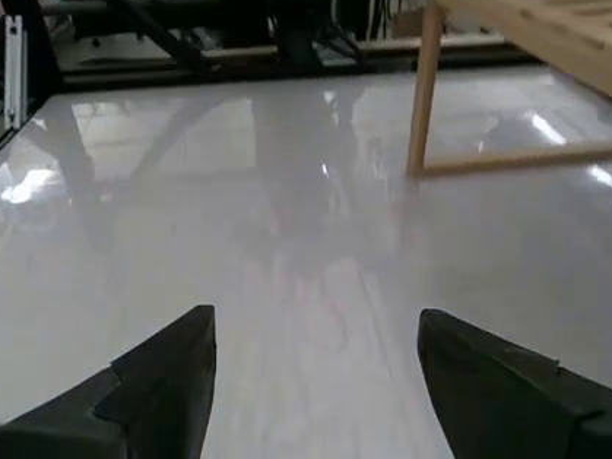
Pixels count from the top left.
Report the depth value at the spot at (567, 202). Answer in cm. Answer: 41.9 cm
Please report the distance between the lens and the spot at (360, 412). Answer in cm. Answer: 25.1 cm
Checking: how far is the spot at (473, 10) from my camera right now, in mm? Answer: 315 mm
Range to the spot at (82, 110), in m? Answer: 0.615 m
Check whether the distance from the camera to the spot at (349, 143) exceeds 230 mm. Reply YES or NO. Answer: YES
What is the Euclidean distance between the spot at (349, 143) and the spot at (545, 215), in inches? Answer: 8.1 in
